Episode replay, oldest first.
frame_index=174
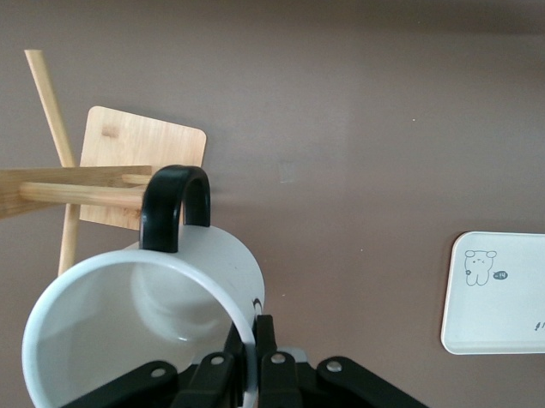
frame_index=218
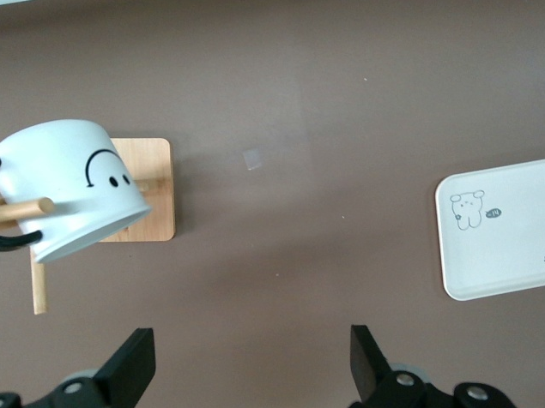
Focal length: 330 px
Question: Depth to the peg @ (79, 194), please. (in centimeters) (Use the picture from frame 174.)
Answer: around 17.9 centimeters

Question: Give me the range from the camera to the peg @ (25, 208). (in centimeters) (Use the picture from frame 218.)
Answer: around 19.6 centimeters

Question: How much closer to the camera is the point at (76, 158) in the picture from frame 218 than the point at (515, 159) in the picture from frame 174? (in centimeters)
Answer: 30.4 centimeters

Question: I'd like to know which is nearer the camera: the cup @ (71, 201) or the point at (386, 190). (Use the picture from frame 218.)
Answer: the cup @ (71, 201)

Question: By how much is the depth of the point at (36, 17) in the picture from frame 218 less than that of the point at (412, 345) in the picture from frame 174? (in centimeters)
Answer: 7.7 centimeters

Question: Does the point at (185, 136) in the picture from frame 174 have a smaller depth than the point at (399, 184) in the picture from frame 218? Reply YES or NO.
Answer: YES

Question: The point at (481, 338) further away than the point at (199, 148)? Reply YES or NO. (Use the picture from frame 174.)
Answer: YES

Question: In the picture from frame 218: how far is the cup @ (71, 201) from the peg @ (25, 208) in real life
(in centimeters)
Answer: around 3.9 centimeters

